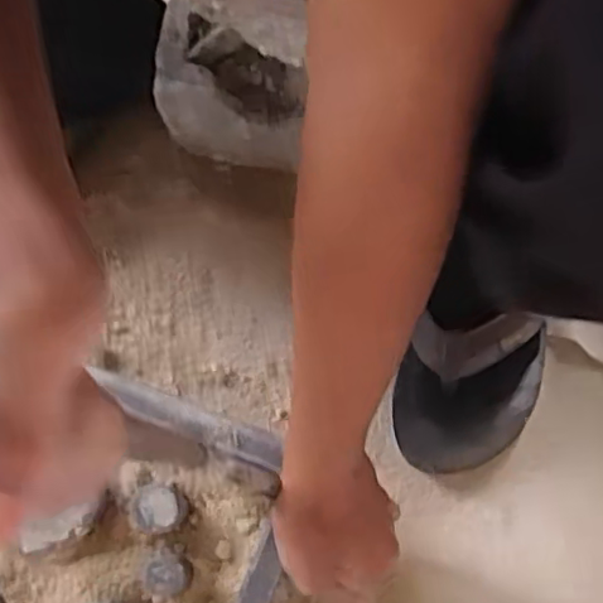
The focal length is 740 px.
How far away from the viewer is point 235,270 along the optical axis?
637mm

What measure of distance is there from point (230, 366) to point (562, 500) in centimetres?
28.7

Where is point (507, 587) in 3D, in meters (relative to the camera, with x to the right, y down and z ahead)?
(0.161, 0.222, 0.527)

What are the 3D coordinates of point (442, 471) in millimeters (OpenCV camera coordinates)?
(110, 132, 543)

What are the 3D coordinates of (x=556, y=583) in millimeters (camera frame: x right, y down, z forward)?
(199, 219, 522)

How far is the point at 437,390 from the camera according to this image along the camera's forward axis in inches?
22.15

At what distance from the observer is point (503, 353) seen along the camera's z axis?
0.54m

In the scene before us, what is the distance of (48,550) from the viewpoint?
1.500 feet

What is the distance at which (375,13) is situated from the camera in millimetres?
227

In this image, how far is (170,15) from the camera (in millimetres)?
598

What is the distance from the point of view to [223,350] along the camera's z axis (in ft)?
2.01

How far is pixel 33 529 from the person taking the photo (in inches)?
18.07

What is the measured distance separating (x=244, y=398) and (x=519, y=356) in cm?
22.2

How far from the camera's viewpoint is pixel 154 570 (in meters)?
0.44
